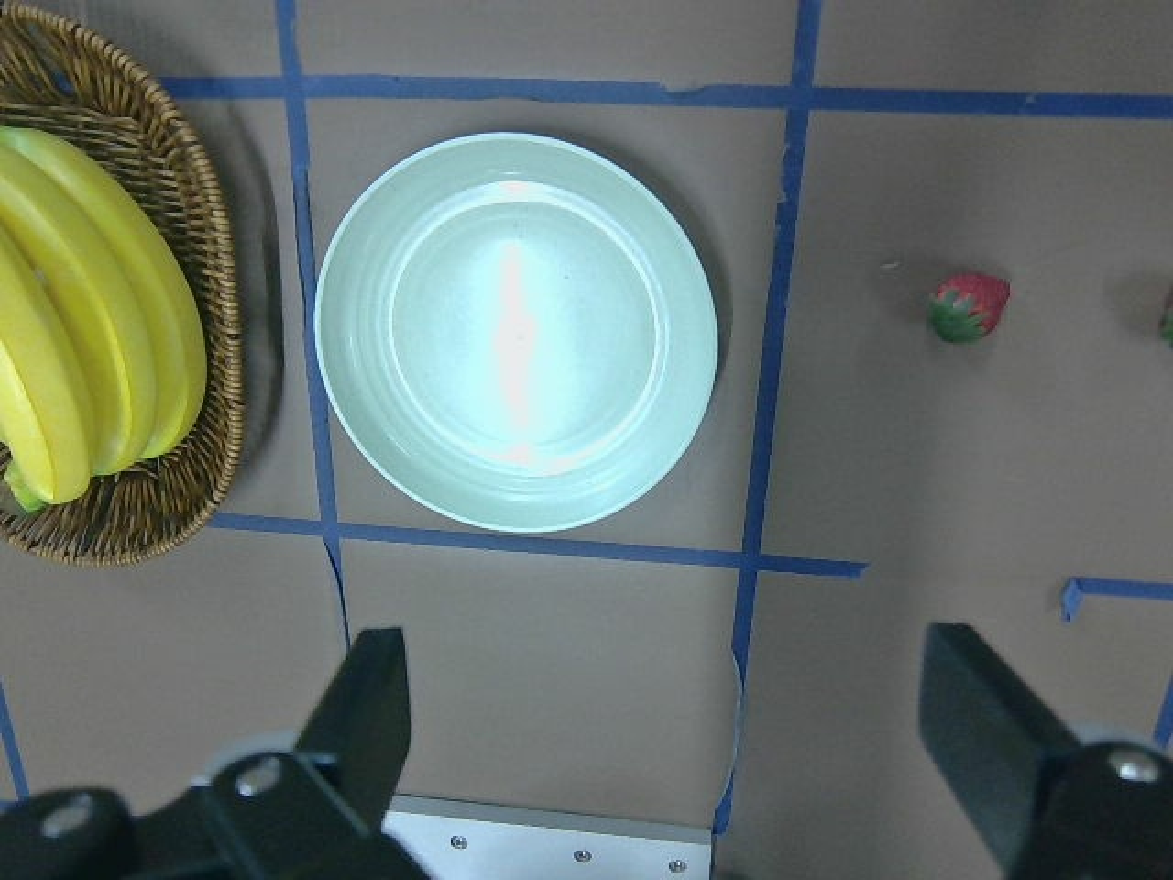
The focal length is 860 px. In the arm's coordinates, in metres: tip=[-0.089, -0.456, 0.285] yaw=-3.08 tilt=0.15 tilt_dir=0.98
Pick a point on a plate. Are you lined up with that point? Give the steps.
Plate: at (515, 321)
Spot straight below the gripper: (687, 337)
Error right in the picture ≈ -0.086 m
Error up in the picture ≈ 0.006 m
Picture right, in the arm's axes = (cos(yaw), sin(yaw)) = (cos(-3.08), sin(-3.08)) = (-0.998, -0.062)
Picture up, in the arm's axes = (-sin(yaw), cos(yaw)) = (0.062, -0.998)
Move = error right * picture right + error up * picture up = -0.086 * (-0.998, -0.062) + 0.006 * (0.062, -0.998) = (0.086, -0.001) m
Target = tip + move = (-0.089, -0.456) + (0.086, -0.001) = (-0.003, -0.457) m
Distance to move = sqrt(0.086^2 + (-0.001)^2) = 0.086 m
Lined up (within 0.02 m)? 0.086 >= 0.02, so no
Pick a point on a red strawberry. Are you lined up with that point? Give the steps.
Red strawberry: at (966, 303)
Spot straight below the gripper: (687, 337)
Error right in the picture ≈ 0.124 m
Error up in the picture ≈ 0.018 m
Picture right, in the arm's axes = (cos(yaw), sin(yaw)) = (cos(-3.08), sin(-3.08)) = (-0.998, -0.062)
Picture up, in the arm's axes = (-sin(yaw), cos(yaw)) = (0.062, -0.998)
Move = error right * picture right + error up * picture up = 0.124 * (-0.998, -0.062) + 0.018 * (0.062, -0.998) = (-0.123, -0.026) m
Target = tip + move = (-0.089, -0.456) + (-0.123, -0.026) = (-0.212, -0.482) m
Distance to move = sqrt((-0.123)^2 + (-0.026)^2) = 0.126 m
Lined up (within 0.02 m)? 0.126 >= 0.02, so no
